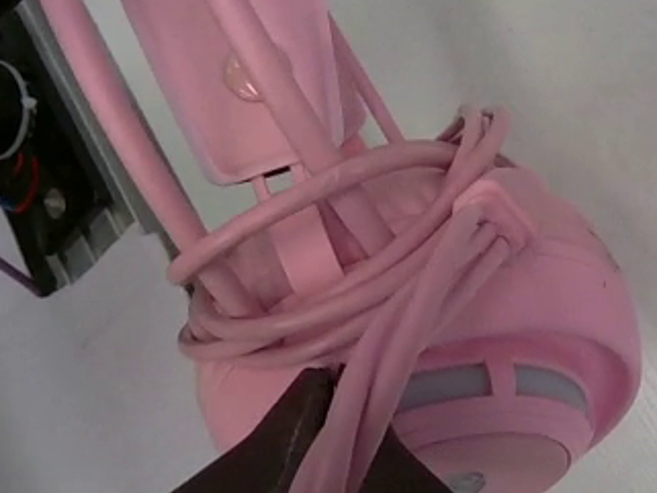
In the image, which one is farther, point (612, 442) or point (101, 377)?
point (101, 377)

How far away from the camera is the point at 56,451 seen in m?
0.559

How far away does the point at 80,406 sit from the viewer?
54.2 cm

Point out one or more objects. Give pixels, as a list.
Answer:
- ear cup (520, 365)
- thin pink cable (353, 428)

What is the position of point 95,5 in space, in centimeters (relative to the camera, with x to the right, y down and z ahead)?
(-14.6, -15.1, 51.9)

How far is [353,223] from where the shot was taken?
0.466 feet

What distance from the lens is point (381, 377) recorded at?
120 mm

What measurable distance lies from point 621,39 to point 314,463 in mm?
291

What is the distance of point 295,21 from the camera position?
154 millimetres

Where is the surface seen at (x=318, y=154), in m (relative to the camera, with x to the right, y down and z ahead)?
(-0.002, -0.016, 0.139)

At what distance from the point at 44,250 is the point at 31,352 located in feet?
0.254

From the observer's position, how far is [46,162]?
1.776 ft

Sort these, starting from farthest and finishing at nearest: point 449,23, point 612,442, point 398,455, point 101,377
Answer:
point 101,377, point 449,23, point 612,442, point 398,455

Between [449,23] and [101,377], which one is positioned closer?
[449,23]

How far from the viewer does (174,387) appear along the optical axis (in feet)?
1.601

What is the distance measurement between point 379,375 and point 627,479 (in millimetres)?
259

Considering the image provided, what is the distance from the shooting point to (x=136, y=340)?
1.667 ft

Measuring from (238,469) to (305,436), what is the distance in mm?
15
